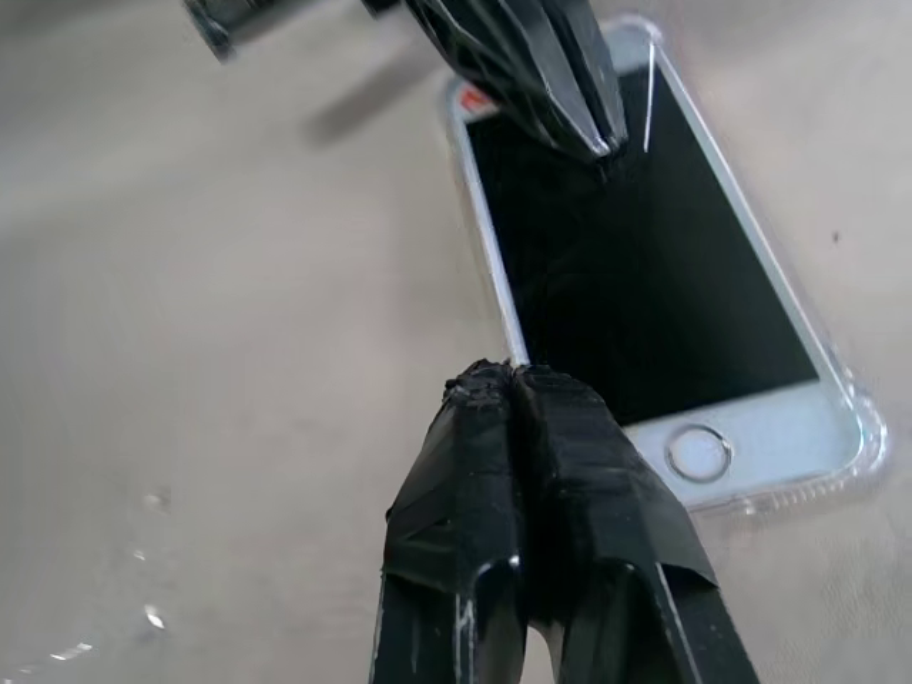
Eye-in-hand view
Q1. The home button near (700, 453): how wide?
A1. 11 millimetres.

